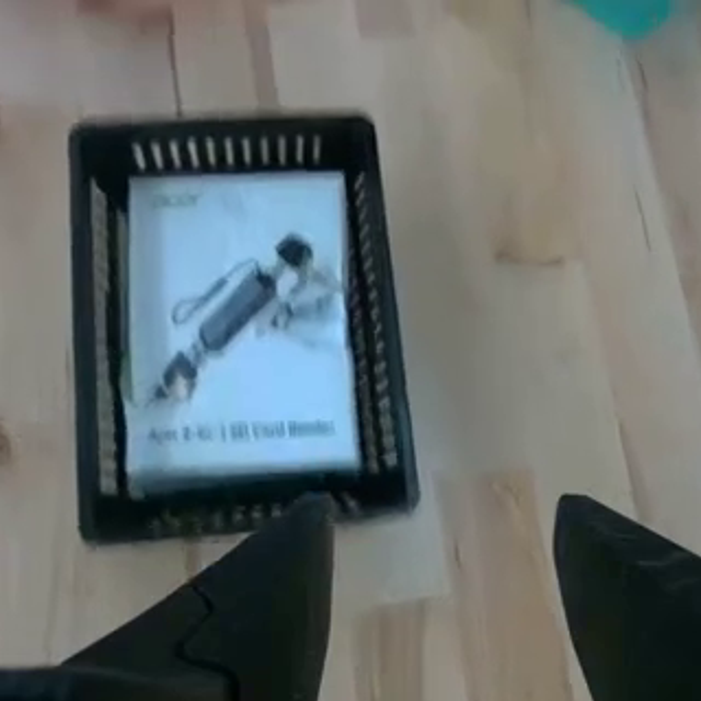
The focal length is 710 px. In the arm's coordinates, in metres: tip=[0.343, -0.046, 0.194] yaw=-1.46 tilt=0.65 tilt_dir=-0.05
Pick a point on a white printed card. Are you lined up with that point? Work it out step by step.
White printed card: pixel (235, 329)
Where the gripper would land if it went straight down: (353, 577)
Gap right in the picture: about -0.048 m
Gap up in the picture: about 0.086 m
Picture right, in the arm's axes = (cos(yaw), sin(yaw)) = (cos(-1.46), sin(-1.46)) = (0.111, -0.994)
Picture up, in the arm's axes = (-sin(yaw), cos(yaw)) = (0.994, 0.111)
Move = gap right * picture right + gap up * picture up = -0.048 * (0.111, -0.994) + 0.086 * (0.994, 0.111) = (0.080, 0.057) m
New position = tip + move = (0.343, -0.046) + (0.080, 0.057) = (0.423, 0.011) m
Distance to move = sqrt(0.080^2 + 0.057^2) = 0.098 m
Lined up (within 0.02 m)? 0.098 >= 0.02, so no
